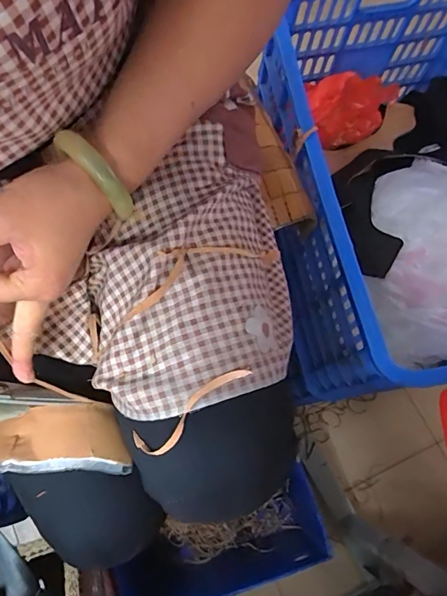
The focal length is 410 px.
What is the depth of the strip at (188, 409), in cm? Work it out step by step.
Edge pixels: (135, 446), (252, 372)
Actual span: about 9.6 cm
Span in pixels = sqrt((252 - 135)^2 + (446 - 372)^2) = 138 px
Distance from the camera = focal length * actual span / span in pixels = 410 * 9.6 / 138 = 28.5 cm
